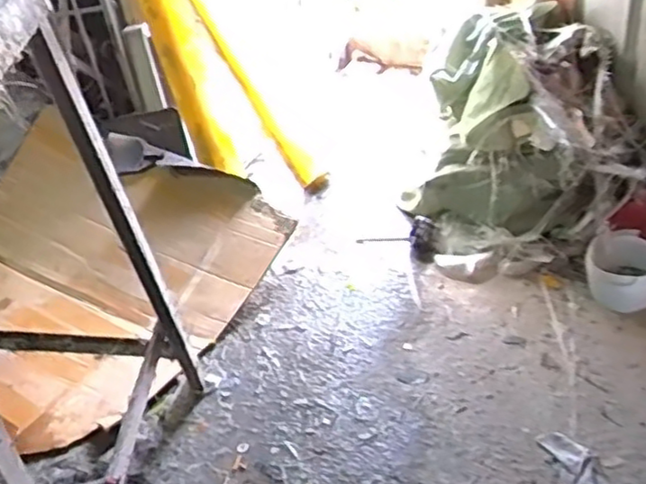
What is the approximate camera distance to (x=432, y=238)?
1596 millimetres

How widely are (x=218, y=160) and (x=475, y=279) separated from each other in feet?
2.592

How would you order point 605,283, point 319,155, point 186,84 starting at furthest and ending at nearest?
1. point 319,155
2. point 186,84
3. point 605,283

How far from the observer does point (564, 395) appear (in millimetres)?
1206

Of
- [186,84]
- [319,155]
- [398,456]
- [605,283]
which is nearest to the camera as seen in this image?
[398,456]

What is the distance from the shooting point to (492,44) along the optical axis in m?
1.515

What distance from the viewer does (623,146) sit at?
1543mm

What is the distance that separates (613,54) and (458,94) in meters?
0.382

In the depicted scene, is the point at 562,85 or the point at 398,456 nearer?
the point at 398,456

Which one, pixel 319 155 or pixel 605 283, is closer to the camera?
pixel 605 283

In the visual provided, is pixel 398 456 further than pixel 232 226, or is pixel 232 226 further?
pixel 232 226

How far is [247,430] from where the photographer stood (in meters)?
1.241

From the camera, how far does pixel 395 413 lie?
122.3 cm

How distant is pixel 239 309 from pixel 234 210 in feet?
0.927

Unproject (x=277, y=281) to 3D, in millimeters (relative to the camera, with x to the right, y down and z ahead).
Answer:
(-110, 94, 1584)

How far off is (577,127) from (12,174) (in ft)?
4.587

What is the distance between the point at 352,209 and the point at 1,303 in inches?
35.77

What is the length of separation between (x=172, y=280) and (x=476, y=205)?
74.5cm

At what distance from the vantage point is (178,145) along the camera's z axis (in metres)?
1.829

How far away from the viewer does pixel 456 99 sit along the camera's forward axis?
1611 mm

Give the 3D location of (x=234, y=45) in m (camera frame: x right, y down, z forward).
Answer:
(-0.297, -0.664, 2.233)

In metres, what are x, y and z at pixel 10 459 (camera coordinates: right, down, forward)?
(-0.243, 0.170, 0.525)

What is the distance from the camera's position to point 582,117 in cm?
150.1
